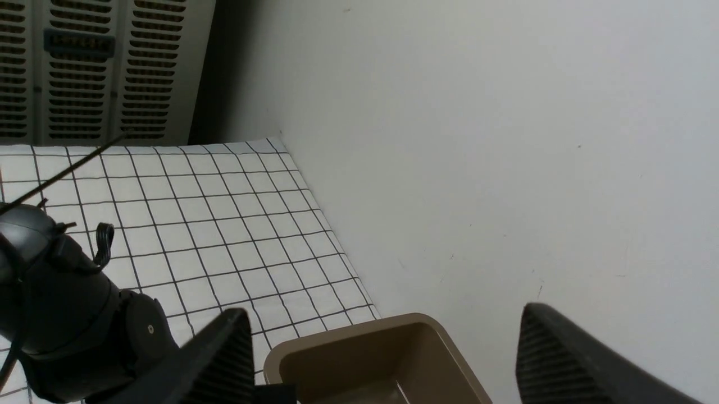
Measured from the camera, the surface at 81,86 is 845 millimeters away.
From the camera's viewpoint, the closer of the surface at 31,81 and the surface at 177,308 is the surface at 177,308.
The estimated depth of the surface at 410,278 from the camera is 670 millimeters.
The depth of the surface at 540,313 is 109 millimeters.
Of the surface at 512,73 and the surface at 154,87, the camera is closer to the surface at 512,73.
